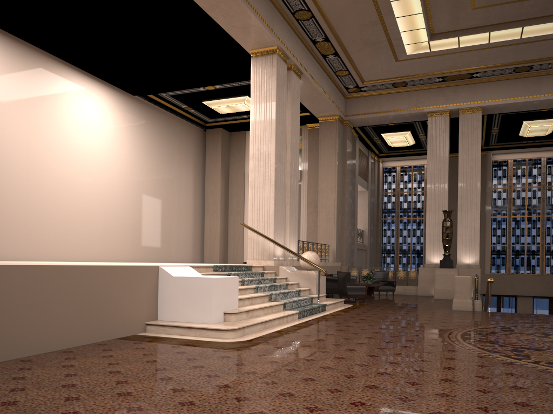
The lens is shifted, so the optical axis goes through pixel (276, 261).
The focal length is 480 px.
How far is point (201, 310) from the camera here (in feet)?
22.4

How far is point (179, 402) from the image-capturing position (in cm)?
348

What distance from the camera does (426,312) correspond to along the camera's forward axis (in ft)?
34.5

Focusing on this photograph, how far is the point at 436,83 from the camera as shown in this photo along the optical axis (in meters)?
16.1

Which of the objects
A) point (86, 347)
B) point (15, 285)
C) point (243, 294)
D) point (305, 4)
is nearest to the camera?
point (15, 285)

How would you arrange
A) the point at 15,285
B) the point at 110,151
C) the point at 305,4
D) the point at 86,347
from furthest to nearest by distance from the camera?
1. the point at 110,151
2. the point at 305,4
3. the point at 86,347
4. the point at 15,285

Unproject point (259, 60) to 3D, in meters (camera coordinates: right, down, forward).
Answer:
(-0.42, -5.04, 11.88)

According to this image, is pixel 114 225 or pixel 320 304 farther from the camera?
pixel 114 225

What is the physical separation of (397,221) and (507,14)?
12758 millimetres

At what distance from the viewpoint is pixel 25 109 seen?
11.6 metres

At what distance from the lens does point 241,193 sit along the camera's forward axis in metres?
19.2

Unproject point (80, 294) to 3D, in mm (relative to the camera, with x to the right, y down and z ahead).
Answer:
(-2348, 397, 5707)

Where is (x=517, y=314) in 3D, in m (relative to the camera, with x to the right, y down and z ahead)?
(5.25, 1.16, 10.39)

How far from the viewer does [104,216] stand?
559 inches

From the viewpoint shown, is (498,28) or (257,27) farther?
(498,28)

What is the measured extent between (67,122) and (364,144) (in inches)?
499

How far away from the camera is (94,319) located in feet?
19.4

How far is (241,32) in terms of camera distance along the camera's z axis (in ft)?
36.0

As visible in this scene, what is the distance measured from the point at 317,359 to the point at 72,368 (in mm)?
2462

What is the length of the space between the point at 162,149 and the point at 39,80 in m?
5.19

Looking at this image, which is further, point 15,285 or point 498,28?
point 498,28

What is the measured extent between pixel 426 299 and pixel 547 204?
11.1m

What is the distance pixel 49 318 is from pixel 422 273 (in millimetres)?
13290
